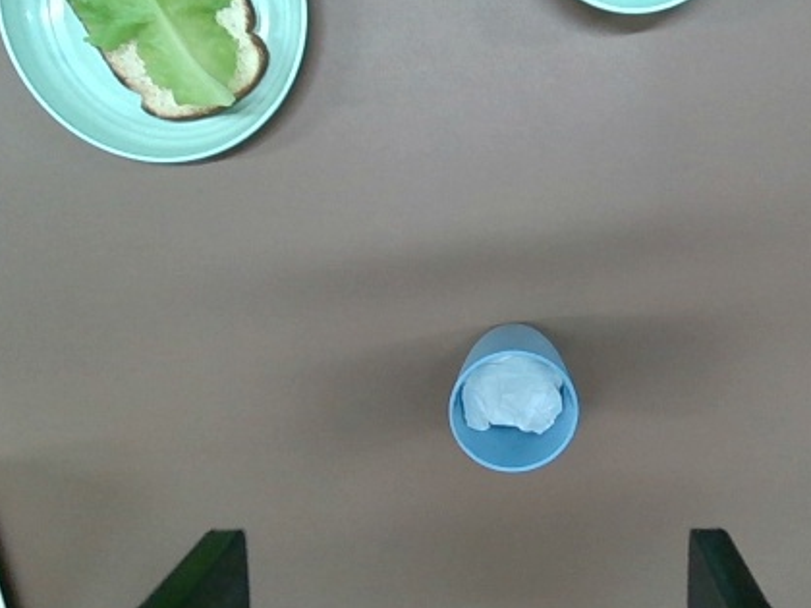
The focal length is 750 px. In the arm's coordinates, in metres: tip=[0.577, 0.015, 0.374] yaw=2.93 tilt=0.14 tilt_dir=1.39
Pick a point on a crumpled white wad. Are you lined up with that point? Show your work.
Crumpled white wad: at (512, 400)
Spot straight below the gripper: (500, 229)
Gap right in the image ≈ 0.006 m
Gap up in the image ≈ -0.106 m
Image right, in the arm's axes = (cos(yaw), sin(yaw)) = (cos(2.93), sin(2.93)) = (-0.978, 0.210)
Image up, in the arm's axes = (-sin(yaw), cos(yaw)) = (-0.210, -0.978)
Move = gap right × image right + gap up × image up = 0.006 × (-0.978, 0.210) + (-0.106) × (-0.210, -0.978) = (0.016, 0.105) m
Target = tip + move = (0.577, 0.015) + (0.016, 0.105) = (0.593, 0.120) m
Length of the move = √(0.016² + 0.105²) = 0.106 m
Lined up (within 0.02 m)? 0.106 ≥ 0.02, so no
